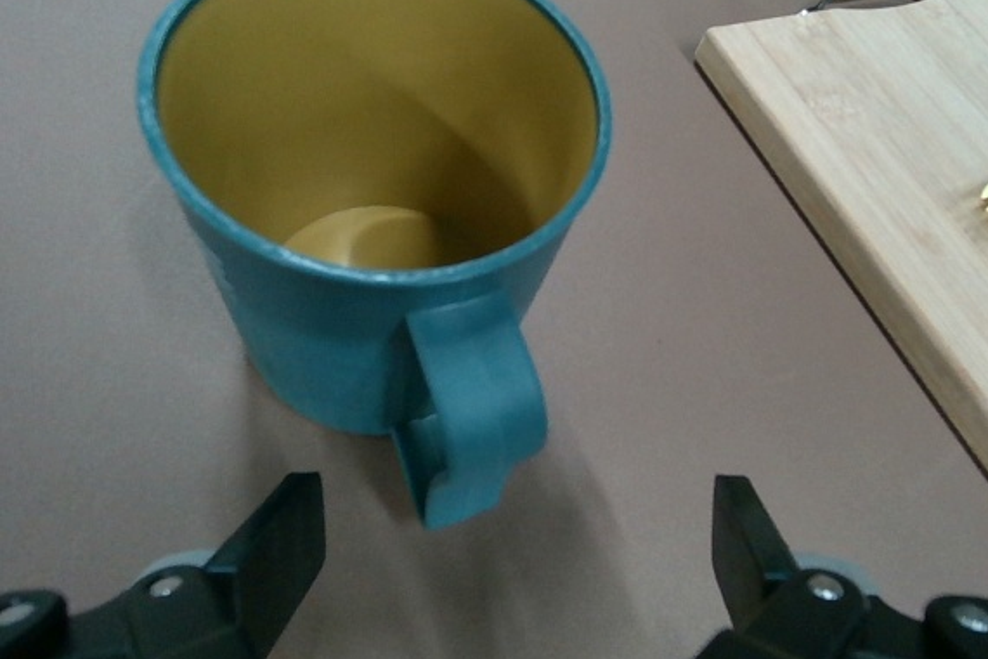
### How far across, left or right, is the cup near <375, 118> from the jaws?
Best guess: 0.039 m to the left.

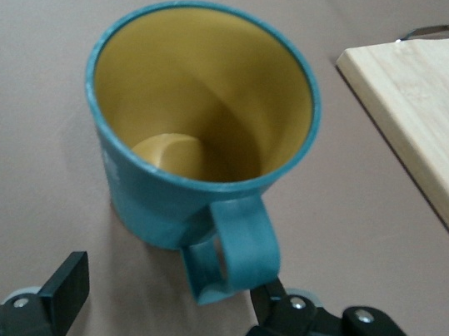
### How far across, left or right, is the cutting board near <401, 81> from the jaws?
Best guess: 0.176 m to the right.

